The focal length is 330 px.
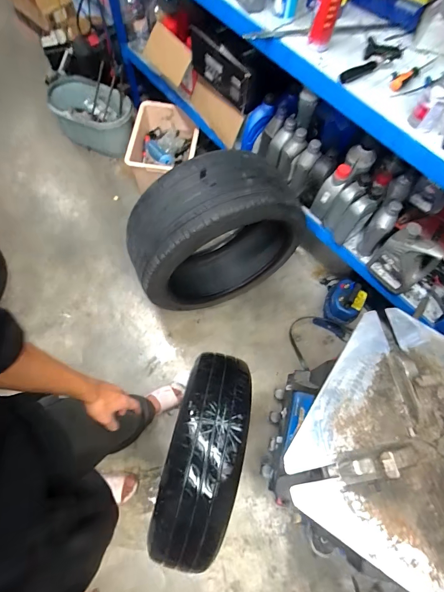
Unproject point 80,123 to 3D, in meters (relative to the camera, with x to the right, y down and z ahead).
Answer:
(-0.752, -0.913, 1.773)

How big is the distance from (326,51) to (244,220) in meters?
0.560

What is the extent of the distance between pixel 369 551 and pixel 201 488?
36.2 cm

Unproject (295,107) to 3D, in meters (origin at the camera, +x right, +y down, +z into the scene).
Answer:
(0.309, -0.792, 1.418)

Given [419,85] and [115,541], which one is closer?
[419,85]

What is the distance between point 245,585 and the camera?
1.145 m

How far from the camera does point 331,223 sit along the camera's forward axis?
1260 mm

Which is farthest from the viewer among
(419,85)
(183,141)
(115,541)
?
(183,141)

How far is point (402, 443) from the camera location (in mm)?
677

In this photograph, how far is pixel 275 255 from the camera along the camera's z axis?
4.669 feet

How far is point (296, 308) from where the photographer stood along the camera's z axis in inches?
62.03

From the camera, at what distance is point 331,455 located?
2.169 ft

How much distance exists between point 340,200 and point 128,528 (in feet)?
4.673

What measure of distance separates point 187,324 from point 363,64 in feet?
3.680

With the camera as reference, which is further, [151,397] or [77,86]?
[77,86]

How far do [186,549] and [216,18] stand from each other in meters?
1.708

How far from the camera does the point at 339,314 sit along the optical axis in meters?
1.434

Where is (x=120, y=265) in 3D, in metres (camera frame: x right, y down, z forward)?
(-0.522, -0.154, 1.687)

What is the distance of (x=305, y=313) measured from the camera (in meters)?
1.559

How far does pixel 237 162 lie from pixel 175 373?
87.4 centimetres

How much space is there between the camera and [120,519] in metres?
1.203

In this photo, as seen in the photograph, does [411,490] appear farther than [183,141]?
No

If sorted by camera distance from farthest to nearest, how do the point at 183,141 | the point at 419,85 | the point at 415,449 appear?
the point at 183,141, the point at 419,85, the point at 415,449
